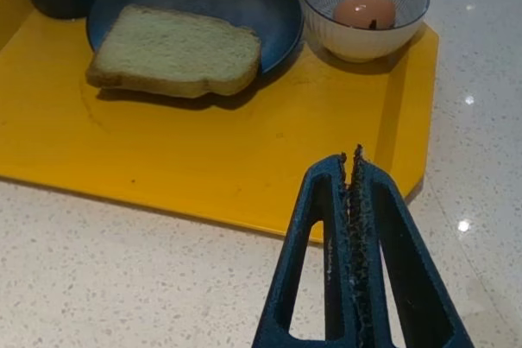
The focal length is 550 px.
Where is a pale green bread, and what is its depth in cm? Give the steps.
Pixel: (172, 53)
Opposite edges: (102, 44), (259, 63)
Apparent span = sqrt((259 - 102)**2 + (63 - 44)**2) = 158 px
Real span ~ 13.6 cm
Depth = focal length * real span / apparent span = 550 * 13.6 / 158 = 47.3 cm
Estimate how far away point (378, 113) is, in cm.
47.9
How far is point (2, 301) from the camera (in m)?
0.370
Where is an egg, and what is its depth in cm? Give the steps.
Pixel: (364, 9)
Opposite edges: (334, 9), (395, 9)
Apparent span = 395 - 334 = 61 px
Real span ~ 5.6 cm
Depth = focal length * real span / apparent span = 550 * 5.6 / 61 = 50.5 cm
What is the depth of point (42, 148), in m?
0.445
